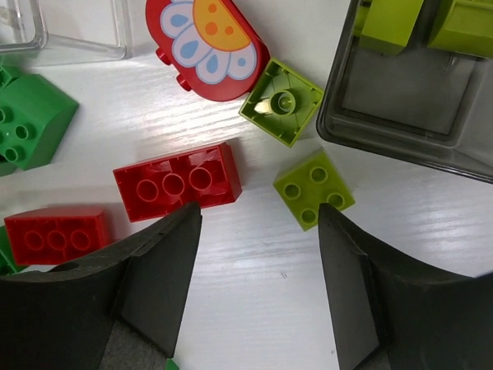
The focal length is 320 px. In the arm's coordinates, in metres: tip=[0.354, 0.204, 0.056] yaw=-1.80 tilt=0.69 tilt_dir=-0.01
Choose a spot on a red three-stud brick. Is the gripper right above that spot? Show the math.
Red three-stud brick: pixel (177, 180)
Going straight down, the gripper lands at: (273, 188)
Gap right in the picture ≈ -0.049 m
Gap up in the picture ≈ 0.008 m
Picture right, in the arm's axes = (cos(yaw), sin(yaw)) = (cos(-1.80), sin(-1.80)) = (-0.227, -0.974)
Picture up, in the arm's axes = (-sin(yaw), cos(yaw)) = (0.974, -0.227)
Move = gap right × picture right + gap up × picture up = -0.049 × (-0.227, -0.974) + 0.008 × (0.974, -0.227) = (0.019, 0.046) m
Target = tip + move = (0.354, 0.204) + (0.019, 0.046) = (0.373, 0.250) m
Length of the move = √(0.019² + 0.046²) = 0.050 m
Lined up (within 0.02 m)? 0.050 ≥ 0.02, so no
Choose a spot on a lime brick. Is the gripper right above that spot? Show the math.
Lime brick: pixel (313, 186)
Going straight down, the gripper lands at: (273, 188)
Gap right in the picture ≈ 0.023 m
Gap up in the picture ≈ 0.005 m
Picture right, in the arm's axes = (cos(yaw), sin(yaw)) = (cos(-1.80), sin(-1.80)) = (-0.227, -0.974)
Picture up, in the arm's axes = (-sin(yaw), cos(yaw)) = (0.974, -0.227)
Move = gap right × picture right + gap up × picture up = 0.023 × (-0.227, -0.974) + 0.005 × (0.974, -0.227) = (0.000, -0.024) m
Target = tip + move = (0.354, 0.204) + (0.000, -0.024) = (0.354, 0.180) m
Length of the move = √(0.000² + (-0.024)²) = 0.024 m
Lined up (within 0.02 m)? 0.024 ≥ 0.02, so no
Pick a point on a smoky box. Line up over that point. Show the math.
Smoky box: pixel (403, 98)
Going straight down, the gripper lands at: (273, 188)
Gap right in the picture ≈ 0.068 m
Gap up in the picture ≈ 0.052 m
Picture right, in the arm's axes = (cos(yaw), sin(yaw)) = (cos(-1.80), sin(-1.80)) = (-0.227, -0.974)
Picture up, in the arm's axes = (-sin(yaw), cos(yaw)) = (0.974, -0.227)
Move = gap right × picture right + gap up × picture up = 0.068 × (-0.227, -0.974) + 0.052 × (0.974, -0.227) = (0.035, -0.078) m
Target = tip + move = (0.354, 0.204) + (0.035, -0.078) = (0.389, 0.126) m
Length of the move = √(0.035² + (-0.078)²) = 0.085 m
Lined up before the move (within 0.02 m)? 0.085 ≥ 0.02, so no
